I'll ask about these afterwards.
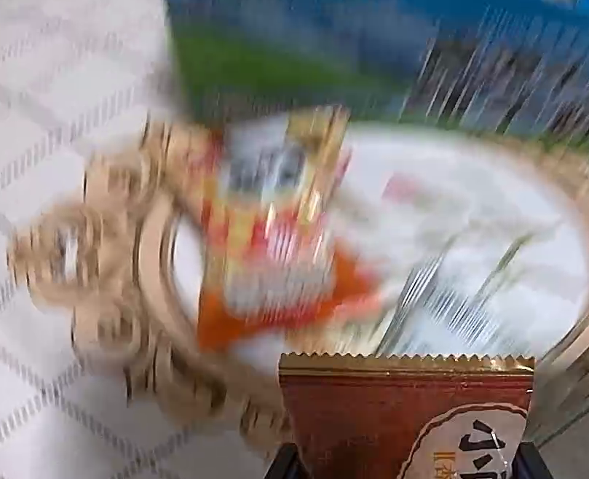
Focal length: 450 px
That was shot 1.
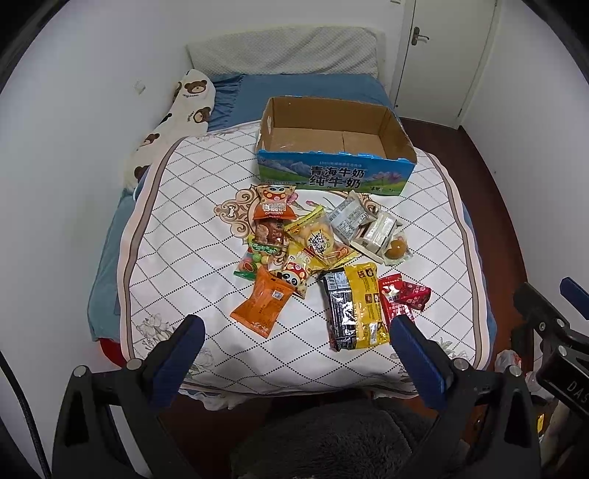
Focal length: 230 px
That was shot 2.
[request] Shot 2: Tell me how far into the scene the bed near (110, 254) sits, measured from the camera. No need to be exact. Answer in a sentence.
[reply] The distance from the camera to the bed near (110, 254) comes out to 0.71 m.
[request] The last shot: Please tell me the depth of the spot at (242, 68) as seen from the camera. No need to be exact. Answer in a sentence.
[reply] In camera coordinates, the spot at (242, 68) has a depth of 1.25 m.
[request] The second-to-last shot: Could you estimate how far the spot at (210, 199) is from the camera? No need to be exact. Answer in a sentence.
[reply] From the look of it, the spot at (210, 199) is 0.19 m from the camera.
